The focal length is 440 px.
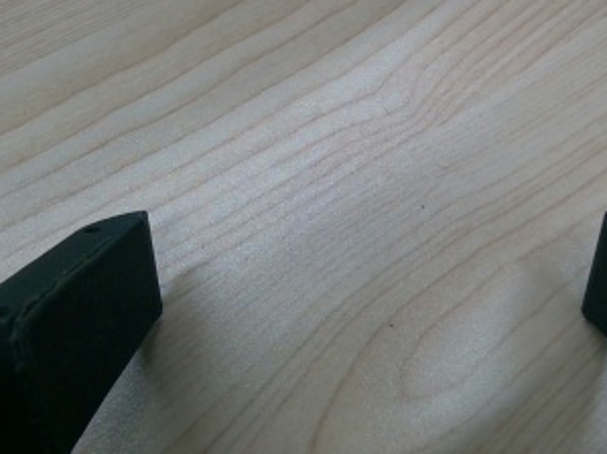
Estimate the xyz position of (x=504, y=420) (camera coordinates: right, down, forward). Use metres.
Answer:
(0.042, 0.040, 0.088)

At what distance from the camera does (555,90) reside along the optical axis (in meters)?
0.123

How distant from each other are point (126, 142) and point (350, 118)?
62 mm

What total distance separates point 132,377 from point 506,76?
127 mm

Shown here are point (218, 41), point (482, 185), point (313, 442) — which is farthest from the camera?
point (218, 41)

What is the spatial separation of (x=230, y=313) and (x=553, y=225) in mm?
81

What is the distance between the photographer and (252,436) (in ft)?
0.298

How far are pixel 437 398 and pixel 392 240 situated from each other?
0.037 metres

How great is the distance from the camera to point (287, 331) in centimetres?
9.9

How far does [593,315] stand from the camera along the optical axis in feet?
0.300

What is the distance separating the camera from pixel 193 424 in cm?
9.3

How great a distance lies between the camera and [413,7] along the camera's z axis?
14.0 centimetres

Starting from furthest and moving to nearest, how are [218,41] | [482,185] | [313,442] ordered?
1. [218,41]
2. [482,185]
3. [313,442]

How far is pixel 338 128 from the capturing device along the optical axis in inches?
4.79

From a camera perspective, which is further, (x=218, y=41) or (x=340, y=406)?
(x=218, y=41)

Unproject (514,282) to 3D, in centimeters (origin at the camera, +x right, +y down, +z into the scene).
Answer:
(5.0, 1.3, 10.0)

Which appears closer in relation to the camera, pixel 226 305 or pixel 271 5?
pixel 226 305

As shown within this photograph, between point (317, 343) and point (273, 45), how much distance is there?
0.298 feet

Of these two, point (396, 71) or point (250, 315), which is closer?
point (250, 315)

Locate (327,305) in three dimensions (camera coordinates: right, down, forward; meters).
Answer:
(0.006, 0.018, 0.101)

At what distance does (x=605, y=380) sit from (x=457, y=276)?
3.8 cm

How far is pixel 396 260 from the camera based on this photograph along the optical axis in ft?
0.342

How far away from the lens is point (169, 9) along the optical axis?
145mm
